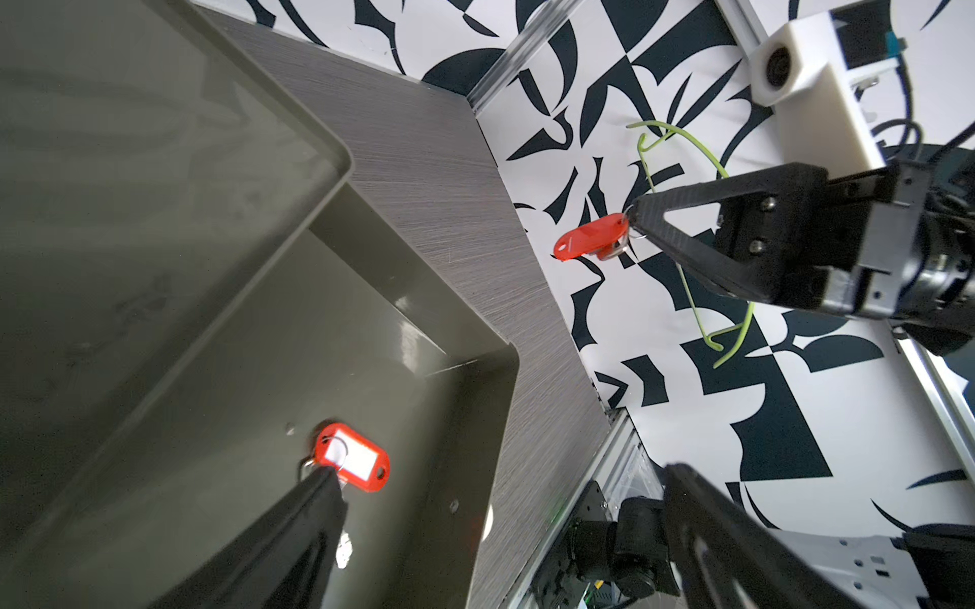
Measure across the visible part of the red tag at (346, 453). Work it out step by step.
True size ≈ 4.8 cm
Edge pixels: (318, 435), (387, 480)
Apparent size = sqrt((387 - 318)^2 + (480 - 435)^2) = 82 px
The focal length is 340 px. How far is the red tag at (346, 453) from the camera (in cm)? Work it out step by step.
Distance from the camera = focal length * true size / apparent size = 340 * 4.8 / 82 = 19.9 cm
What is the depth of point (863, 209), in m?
0.147
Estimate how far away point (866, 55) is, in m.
0.162
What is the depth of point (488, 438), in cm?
21.5
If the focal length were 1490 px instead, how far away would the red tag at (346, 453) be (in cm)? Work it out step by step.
Distance from the camera = focal length * true size / apparent size = 1490 * 4.8 / 82 = 87.2 cm
